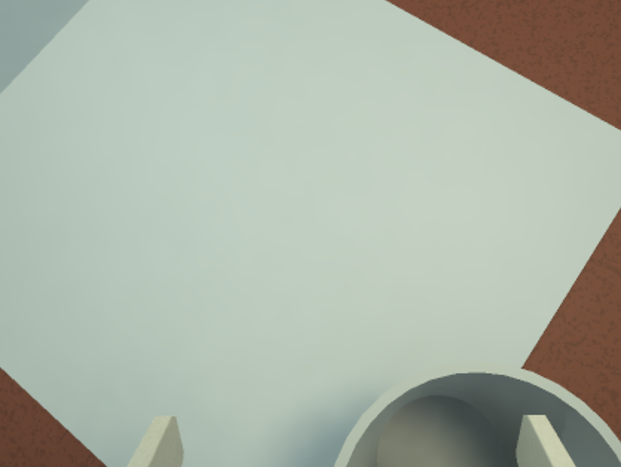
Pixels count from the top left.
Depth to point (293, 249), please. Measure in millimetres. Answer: Roughly 224mm.
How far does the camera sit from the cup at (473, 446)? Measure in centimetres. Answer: Roughly 19.1cm.
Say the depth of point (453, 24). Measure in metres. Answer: Roughly 0.245m.
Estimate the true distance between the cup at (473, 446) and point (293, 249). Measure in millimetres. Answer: Roughly 116mm.
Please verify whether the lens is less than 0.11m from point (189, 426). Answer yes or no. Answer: No.
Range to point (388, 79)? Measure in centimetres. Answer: Roughly 24.1cm.
